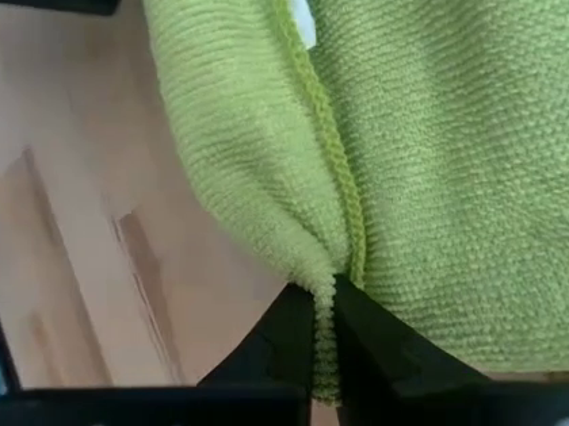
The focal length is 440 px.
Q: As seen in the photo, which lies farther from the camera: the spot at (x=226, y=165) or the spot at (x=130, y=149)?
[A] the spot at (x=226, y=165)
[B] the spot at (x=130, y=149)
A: B
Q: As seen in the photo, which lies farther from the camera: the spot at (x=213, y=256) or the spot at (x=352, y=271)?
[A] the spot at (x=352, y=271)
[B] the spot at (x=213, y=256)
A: B
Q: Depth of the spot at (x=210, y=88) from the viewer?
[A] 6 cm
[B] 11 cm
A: B
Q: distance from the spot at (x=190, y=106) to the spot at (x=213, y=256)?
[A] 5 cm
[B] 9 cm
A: A
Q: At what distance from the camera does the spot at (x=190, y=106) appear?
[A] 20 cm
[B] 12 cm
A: B
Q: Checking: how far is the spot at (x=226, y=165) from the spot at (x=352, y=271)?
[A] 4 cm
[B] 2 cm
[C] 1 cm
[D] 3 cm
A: A
